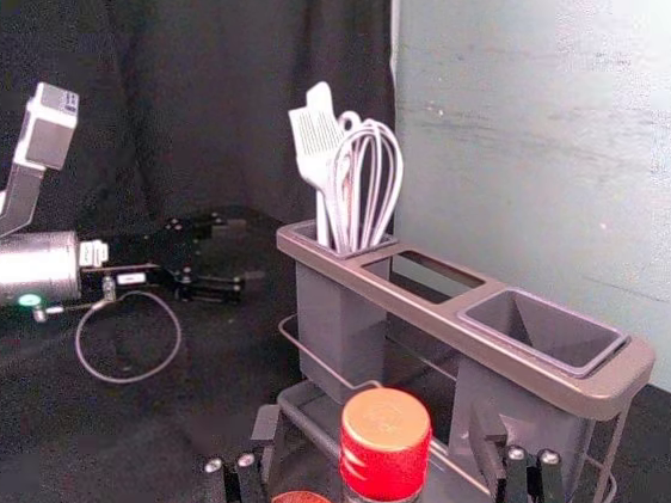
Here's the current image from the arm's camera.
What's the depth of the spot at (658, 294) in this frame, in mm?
Approximately 678 mm.
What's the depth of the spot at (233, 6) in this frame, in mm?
Approximately 778 mm.
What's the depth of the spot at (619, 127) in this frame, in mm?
Approximately 656 mm.
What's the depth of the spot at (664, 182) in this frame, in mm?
Approximately 633 mm.
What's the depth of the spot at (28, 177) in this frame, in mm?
Approximately 313 mm.
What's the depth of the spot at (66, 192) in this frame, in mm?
Approximately 742 mm.
